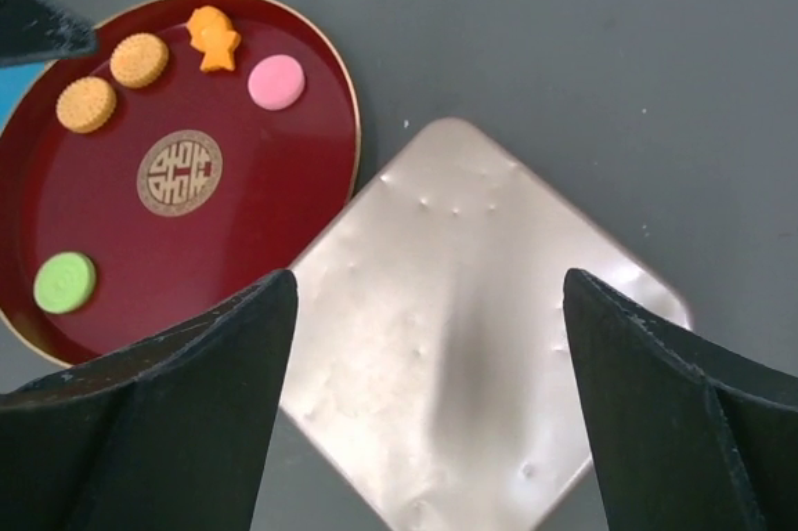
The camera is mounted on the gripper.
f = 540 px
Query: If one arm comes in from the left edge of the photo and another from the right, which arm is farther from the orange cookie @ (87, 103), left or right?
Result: right
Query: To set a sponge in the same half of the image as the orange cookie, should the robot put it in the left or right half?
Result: left
